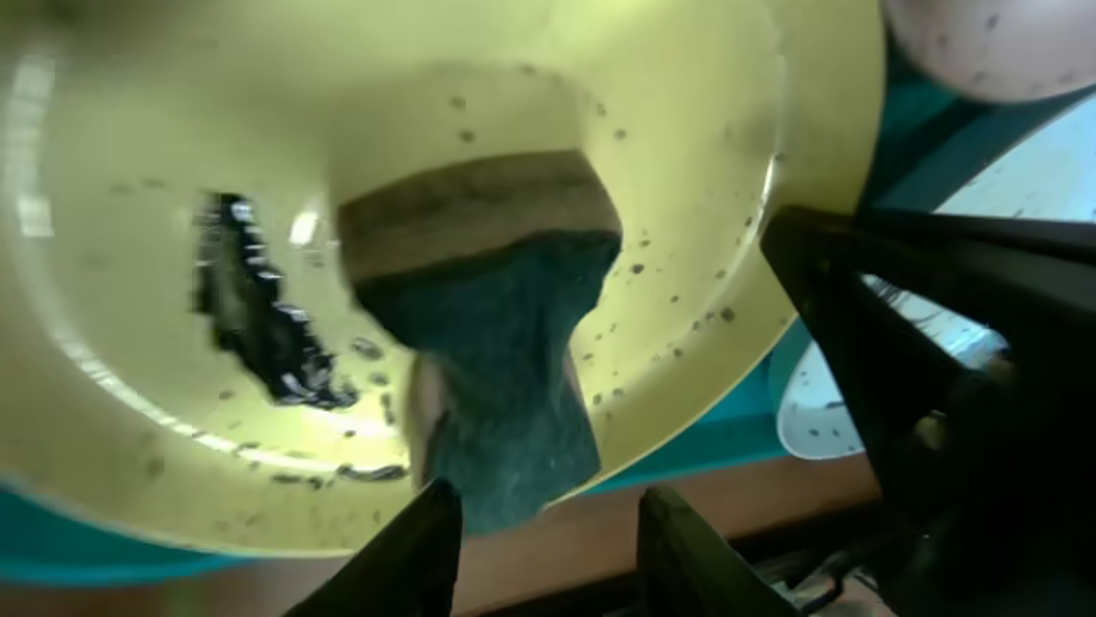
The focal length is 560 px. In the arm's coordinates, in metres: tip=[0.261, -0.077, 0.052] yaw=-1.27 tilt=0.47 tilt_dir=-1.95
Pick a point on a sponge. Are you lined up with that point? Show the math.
Sponge: pixel (497, 343)
Where the gripper would land: (508, 415)
Error right in the picture ≈ -0.001 m
Error up in the picture ≈ 0.018 m
Picture right, in the arm's axes = (cos(yaw), sin(yaw)) = (cos(-1.27), sin(-1.27)) = (0.296, -0.955)
Picture up, in the arm's axes = (-sin(yaw), cos(yaw)) = (0.955, 0.296)
Move = error right · picture right + error up · picture up = -0.001 · (0.296, -0.955) + 0.018 · (0.955, 0.296) = (0.017, 0.006) m
Target = tip + move = (0.261, -0.077) + (0.017, 0.006) = (0.278, -0.071) m
Distance to move = √(0.017² + 0.006²) = 0.018 m
Lined up (within 0.02 m)? 0.018 < 0.02, so yes
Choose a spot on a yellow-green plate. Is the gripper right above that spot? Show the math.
Yellow-green plate: pixel (154, 204)
Where the gripper would land: (508, 415)
Error right in the picture ≈ -0.051 m
Error up in the picture ≈ 0.037 m
Picture right, in the arm's axes = (cos(yaw), sin(yaw)) = (cos(-1.27), sin(-1.27)) = (0.296, -0.955)
Picture up, in the arm's axes = (-sin(yaw), cos(yaw)) = (0.955, 0.296)
Move = error right · picture right + error up · picture up = -0.051 · (0.296, -0.955) + 0.037 · (0.955, 0.296) = (0.020, 0.060) m
Target = tip + move = (0.261, -0.077) + (0.020, 0.060) = (0.281, -0.017) m
Distance to move = √(0.020² + 0.060²) = 0.063 m
Lined up (within 0.02 m)? 0.063 ≥ 0.02, so no
